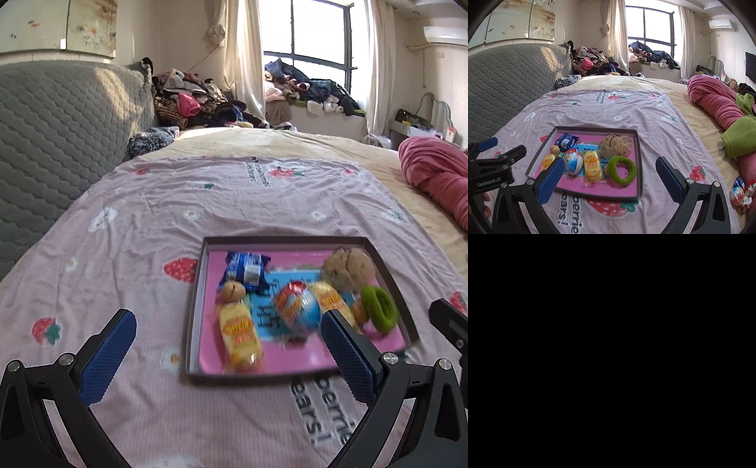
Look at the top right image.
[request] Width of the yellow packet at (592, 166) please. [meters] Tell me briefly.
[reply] Approximately 0.043 meters.
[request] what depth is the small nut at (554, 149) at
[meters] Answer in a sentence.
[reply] Its depth is about 0.295 meters.
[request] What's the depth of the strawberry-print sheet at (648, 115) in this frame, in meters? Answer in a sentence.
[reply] That's 0.481 meters.
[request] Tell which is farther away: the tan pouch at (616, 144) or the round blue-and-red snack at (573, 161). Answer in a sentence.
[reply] The tan pouch is further.
